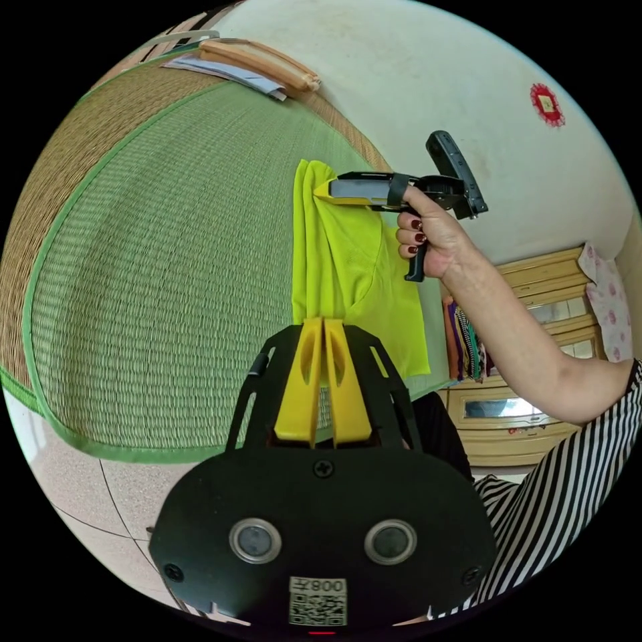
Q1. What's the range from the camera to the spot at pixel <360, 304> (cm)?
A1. about 32.7 cm

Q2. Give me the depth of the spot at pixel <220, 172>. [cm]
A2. about 21.0 cm

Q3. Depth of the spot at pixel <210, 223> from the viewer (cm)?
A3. about 20.0 cm

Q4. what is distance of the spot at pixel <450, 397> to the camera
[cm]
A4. about 200.1 cm

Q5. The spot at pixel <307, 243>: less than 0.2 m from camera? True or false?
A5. false

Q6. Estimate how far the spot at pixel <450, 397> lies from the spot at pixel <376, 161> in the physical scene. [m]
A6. about 2.555 m

